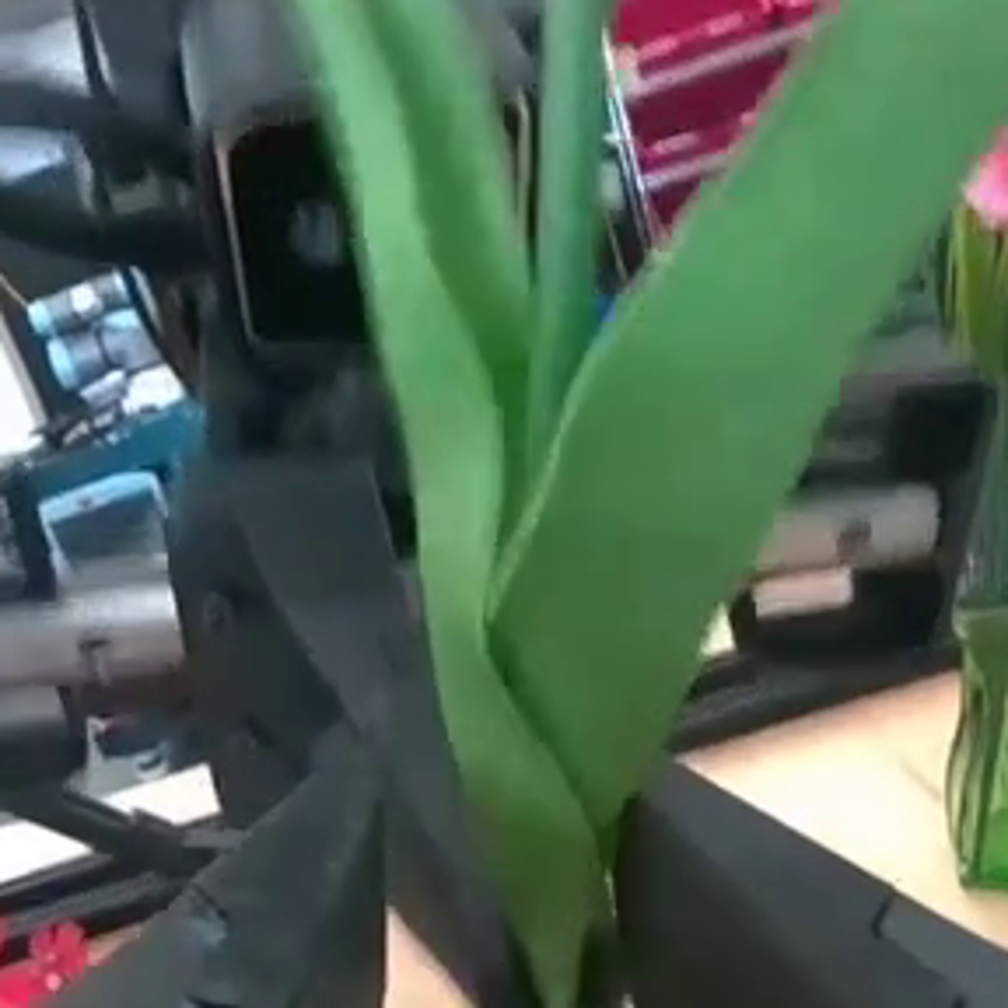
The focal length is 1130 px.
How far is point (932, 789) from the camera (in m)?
0.542
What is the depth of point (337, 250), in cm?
17.2
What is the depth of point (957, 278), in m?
0.397
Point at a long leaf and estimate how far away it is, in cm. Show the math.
Location: (736, 330)
Opposite edges: (652, 277), (839, 386)
Size in the image = √((839 − 652)² + (386 − 277)²) = 216 px
Real size ≈ 1.7 cm
Depth = focal length × real size ÷ size in the image = 1130 × 1.7 ÷ 216 = 8.9 cm
